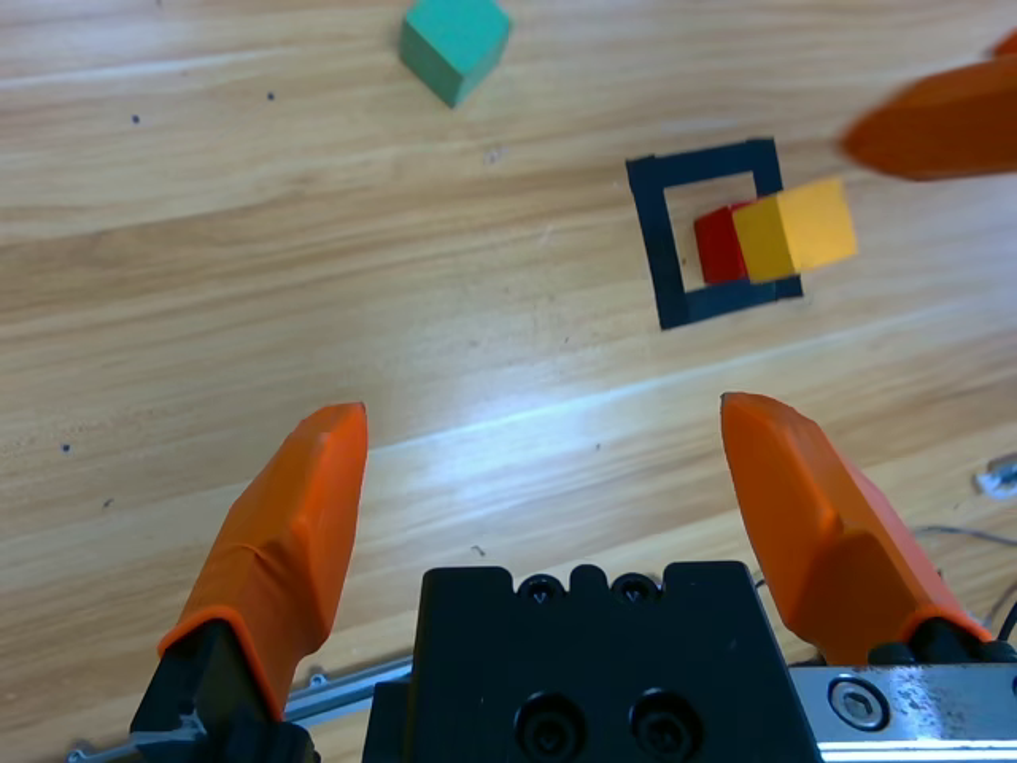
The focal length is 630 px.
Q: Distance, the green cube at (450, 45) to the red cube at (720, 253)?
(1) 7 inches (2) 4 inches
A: 1
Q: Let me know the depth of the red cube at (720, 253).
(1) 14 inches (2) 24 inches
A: 1
